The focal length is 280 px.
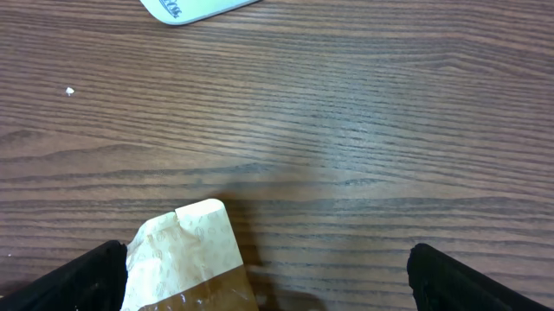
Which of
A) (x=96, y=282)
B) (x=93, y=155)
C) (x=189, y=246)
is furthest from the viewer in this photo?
(x=93, y=155)

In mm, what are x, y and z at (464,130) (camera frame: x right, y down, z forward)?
(126, -16, 185)

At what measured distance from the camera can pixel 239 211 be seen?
195mm

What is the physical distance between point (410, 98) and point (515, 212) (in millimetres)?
99

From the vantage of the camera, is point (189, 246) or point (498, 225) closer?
point (189, 246)

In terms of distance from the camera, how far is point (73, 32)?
0.705 feet

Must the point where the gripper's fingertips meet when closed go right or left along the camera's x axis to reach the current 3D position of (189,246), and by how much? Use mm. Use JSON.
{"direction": "left", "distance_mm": 48}

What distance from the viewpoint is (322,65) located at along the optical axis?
0.196 m

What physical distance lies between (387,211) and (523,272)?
0.091m

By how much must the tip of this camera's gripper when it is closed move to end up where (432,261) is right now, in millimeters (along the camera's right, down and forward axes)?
(48, -3, -11)

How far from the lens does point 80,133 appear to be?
0.210m

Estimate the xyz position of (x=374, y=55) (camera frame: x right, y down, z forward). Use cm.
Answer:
(6.9, -6.8, 19.3)

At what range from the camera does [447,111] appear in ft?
0.612

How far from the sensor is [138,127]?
20.6 cm

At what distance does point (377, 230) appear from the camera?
186mm

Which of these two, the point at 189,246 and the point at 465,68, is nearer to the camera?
the point at 189,246

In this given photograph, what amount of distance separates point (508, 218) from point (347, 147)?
11.2 cm

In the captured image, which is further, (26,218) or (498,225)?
(26,218)

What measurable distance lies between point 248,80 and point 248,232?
107 mm

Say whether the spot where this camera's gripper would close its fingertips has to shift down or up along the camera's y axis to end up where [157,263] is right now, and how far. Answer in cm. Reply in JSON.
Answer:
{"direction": "down", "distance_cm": 2.5}

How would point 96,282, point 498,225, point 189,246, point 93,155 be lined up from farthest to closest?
point 93,155, point 498,225, point 189,246, point 96,282

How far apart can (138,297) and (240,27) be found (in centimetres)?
18.5

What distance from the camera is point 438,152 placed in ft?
0.609

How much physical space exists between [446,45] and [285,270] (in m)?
0.188

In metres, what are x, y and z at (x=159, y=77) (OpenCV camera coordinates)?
(-0.085, -0.057, 0.206)

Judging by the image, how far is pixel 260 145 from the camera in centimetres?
19.7

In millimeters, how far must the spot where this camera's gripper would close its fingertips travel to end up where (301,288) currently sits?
110
